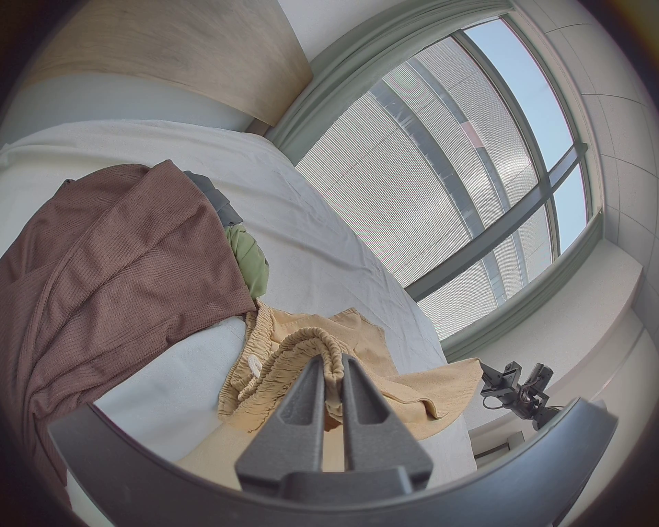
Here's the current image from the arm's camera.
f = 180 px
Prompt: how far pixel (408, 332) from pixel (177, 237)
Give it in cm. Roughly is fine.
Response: 87 cm

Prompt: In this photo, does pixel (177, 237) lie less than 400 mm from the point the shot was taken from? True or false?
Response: true

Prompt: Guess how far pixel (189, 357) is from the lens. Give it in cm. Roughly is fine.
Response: 12 cm

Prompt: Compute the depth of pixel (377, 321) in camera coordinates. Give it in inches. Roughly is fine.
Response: 22 in

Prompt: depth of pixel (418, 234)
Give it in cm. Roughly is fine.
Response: 126 cm

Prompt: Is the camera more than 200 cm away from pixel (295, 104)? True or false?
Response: false

